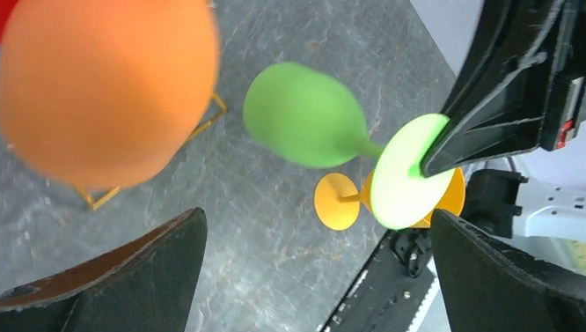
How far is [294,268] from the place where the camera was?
45.1 centimetres

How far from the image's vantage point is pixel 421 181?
236 mm

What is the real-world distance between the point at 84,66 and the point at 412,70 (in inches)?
22.94

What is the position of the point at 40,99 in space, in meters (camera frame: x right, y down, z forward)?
(-0.090, -0.024, 0.144)

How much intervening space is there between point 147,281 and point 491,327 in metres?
0.089

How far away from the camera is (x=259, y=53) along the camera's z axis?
47.8 centimetres

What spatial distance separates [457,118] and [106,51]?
18.6 cm

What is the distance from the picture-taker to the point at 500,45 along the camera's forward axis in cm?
21.6

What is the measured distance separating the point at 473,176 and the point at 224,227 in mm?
334

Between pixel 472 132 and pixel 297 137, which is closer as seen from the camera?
pixel 472 132

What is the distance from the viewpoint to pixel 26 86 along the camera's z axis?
14.4cm

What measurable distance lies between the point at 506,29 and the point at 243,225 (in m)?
0.316

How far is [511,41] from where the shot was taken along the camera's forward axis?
0.673 feet

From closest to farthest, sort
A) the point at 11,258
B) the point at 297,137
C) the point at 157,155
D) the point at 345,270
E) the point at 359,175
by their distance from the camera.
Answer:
1. the point at 157,155
2. the point at 297,137
3. the point at 11,258
4. the point at 345,270
5. the point at 359,175

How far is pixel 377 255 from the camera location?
0.518 m

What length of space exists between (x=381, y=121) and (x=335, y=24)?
0.159 m

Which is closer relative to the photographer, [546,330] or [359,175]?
[546,330]

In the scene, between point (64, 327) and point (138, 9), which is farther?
point (138, 9)

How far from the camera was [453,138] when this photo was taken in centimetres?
22.4

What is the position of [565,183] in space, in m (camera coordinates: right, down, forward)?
(0.561, 0.036, 0.733)

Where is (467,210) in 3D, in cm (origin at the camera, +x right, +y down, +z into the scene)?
(22.7, 5.8, 47.5)

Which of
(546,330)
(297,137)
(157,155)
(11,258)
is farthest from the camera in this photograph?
(11,258)

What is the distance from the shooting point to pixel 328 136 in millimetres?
278
